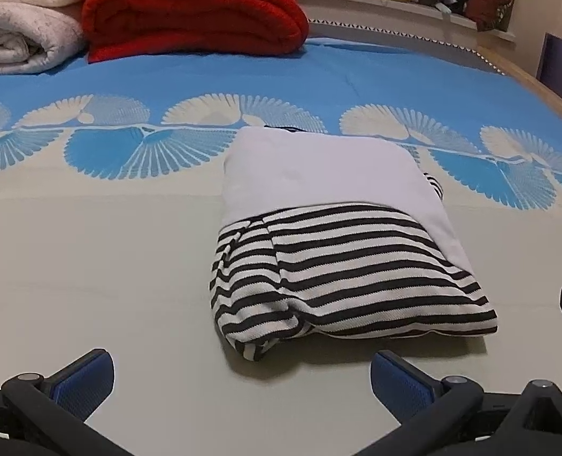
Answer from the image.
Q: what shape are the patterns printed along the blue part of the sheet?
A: they're shaped like fans or seashells.
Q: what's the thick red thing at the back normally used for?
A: keeping warm in bed
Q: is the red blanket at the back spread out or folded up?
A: folded up
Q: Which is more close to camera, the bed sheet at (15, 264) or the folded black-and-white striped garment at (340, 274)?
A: The folded black-and-white striped garment
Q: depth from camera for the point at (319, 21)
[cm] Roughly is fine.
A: 133 cm
